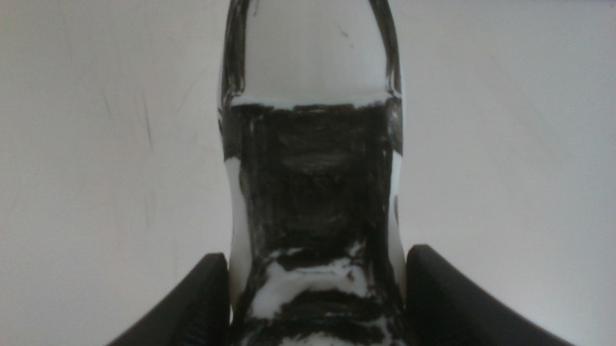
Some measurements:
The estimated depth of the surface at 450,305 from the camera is 9.1 centimetres.
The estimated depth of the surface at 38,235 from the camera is 21.2 centimetres.
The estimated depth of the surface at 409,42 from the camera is 21.9 centimetres.
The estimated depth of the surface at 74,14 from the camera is 20.4 centimetres.
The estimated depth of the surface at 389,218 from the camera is 22.7 centimetres.
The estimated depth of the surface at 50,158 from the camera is 20.9 centimetres.
